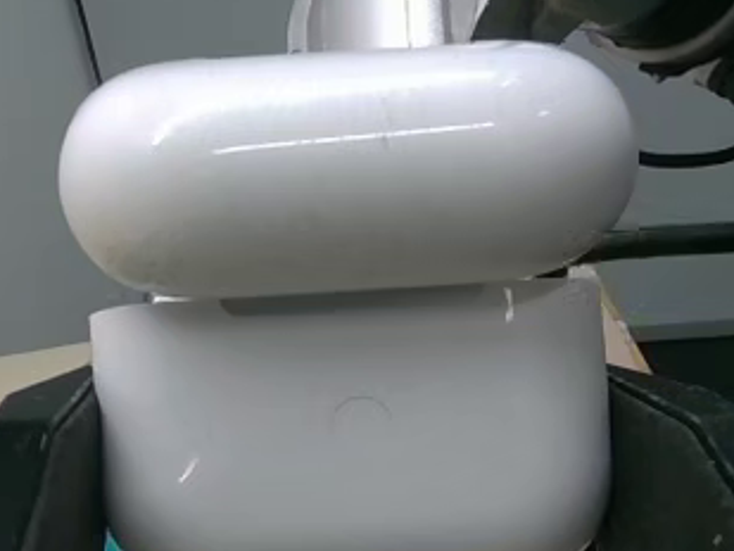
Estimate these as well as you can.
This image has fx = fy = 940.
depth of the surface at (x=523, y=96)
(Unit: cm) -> 8.0 centimetres.
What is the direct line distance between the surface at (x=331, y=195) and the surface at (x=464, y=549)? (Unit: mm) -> 35 millimetres.
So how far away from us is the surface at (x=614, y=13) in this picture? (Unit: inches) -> 11.1 inches.
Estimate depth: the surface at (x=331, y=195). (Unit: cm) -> 7.9 centimetres.
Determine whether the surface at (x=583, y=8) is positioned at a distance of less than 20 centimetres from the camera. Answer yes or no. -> No.
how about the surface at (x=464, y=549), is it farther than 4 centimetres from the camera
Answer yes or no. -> Yes.
